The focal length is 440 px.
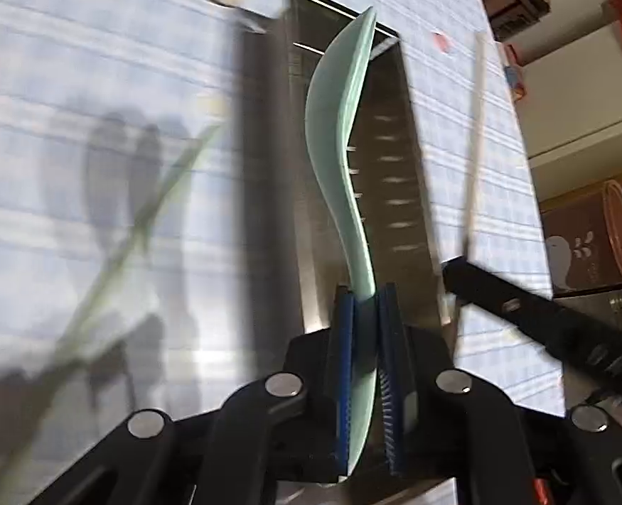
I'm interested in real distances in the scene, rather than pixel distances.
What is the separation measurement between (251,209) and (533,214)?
32.7cm

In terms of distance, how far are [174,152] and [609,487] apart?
0.687 feet

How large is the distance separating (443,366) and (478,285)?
10.8 cm

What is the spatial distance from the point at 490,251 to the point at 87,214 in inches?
12.11

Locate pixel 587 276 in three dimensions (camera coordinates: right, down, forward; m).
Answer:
(0.606, 0.072, 0.833)

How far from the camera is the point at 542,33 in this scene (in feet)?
5.168

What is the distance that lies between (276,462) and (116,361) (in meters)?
0.125

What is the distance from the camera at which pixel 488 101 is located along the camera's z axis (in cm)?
41.3

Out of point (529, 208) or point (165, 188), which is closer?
point (165, 188)

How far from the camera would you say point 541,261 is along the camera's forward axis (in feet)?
1.324

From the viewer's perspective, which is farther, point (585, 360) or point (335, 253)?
point (335, 253)

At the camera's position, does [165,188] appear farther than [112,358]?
Yes

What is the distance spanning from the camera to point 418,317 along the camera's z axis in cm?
24.7

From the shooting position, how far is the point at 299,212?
7.72 inches

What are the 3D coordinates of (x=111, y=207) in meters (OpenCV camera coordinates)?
(-0.089, -0.017, 0.180)

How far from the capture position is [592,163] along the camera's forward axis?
4.879ft

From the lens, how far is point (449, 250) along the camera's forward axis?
1.037ft

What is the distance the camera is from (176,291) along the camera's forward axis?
192 millimetres

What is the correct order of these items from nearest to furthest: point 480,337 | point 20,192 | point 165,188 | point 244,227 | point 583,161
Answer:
point 20,192
point 165,188
point 244,227
point 480,337
point 583,161

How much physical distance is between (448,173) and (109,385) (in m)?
0.288

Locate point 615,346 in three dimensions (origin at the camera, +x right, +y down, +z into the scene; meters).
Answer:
(0.093, 0.033, 0.111)

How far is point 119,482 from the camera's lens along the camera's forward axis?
0.059m

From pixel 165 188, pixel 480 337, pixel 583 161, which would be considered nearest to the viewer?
pixel 165 188
